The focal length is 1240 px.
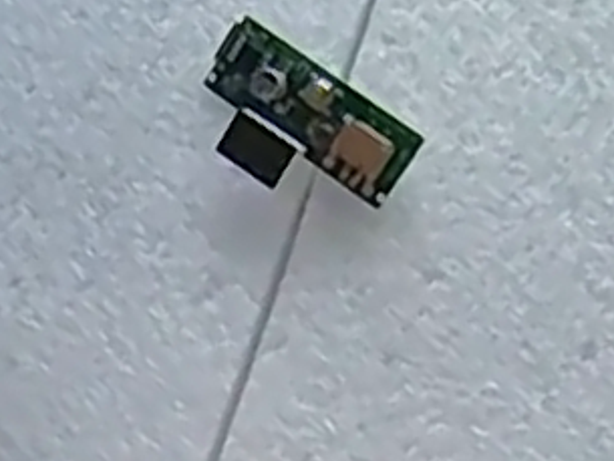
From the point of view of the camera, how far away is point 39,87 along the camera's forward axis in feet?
0.709

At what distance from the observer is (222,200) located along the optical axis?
20.9cm

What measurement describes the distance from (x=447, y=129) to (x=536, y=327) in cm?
3.7

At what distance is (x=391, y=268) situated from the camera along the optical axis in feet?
0.668

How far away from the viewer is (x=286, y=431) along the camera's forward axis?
195 millimetres

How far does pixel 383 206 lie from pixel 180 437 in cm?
5.0

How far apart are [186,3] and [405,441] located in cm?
8.7

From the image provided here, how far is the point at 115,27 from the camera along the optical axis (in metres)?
0.221

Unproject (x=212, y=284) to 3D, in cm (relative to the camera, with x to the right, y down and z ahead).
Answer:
(-1.5, 0.9, 20.3)

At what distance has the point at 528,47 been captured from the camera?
0.216m

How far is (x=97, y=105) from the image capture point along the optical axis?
215mm

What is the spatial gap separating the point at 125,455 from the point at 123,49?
0.072m

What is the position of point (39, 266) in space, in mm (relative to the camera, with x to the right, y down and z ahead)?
(-44, 6, 206)

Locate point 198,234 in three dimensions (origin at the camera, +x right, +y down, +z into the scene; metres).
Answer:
(-0.018, 0.001, 0.207)

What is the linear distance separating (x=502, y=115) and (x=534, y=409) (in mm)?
50

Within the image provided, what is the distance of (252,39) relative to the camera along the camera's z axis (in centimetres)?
21.1

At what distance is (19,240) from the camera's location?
0.681 feet
